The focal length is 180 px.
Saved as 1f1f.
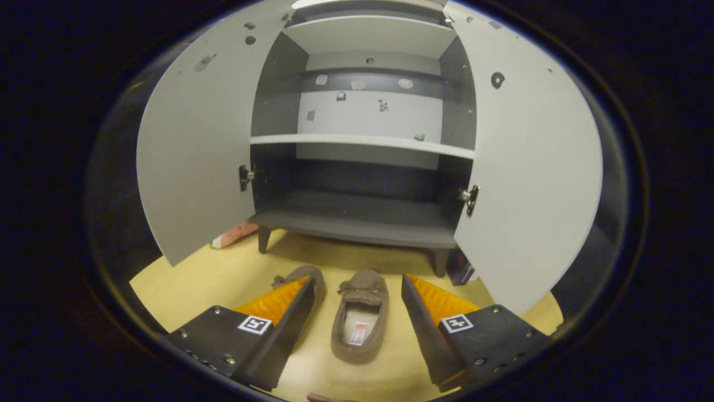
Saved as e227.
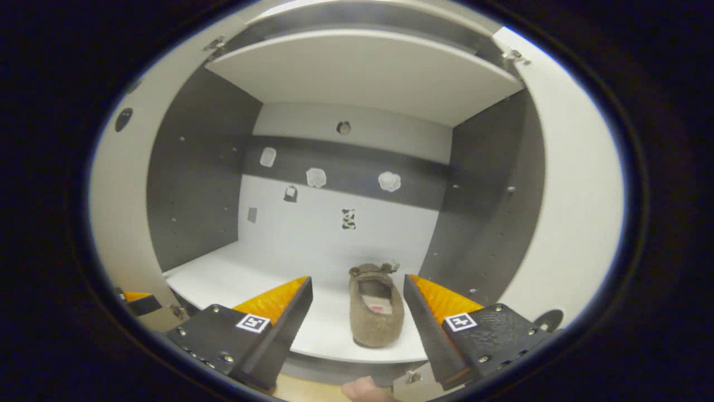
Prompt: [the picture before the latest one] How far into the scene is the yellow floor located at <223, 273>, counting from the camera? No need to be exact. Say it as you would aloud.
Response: Thirty-two centimetres

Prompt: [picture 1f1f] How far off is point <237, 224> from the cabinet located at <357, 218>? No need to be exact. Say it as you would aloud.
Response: Twenty-seven centimetres

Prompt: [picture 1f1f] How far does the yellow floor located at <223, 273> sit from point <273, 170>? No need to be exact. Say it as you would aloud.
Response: Thirty-four centimetres

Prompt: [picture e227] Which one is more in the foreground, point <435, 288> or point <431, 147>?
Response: Point <435, 288>

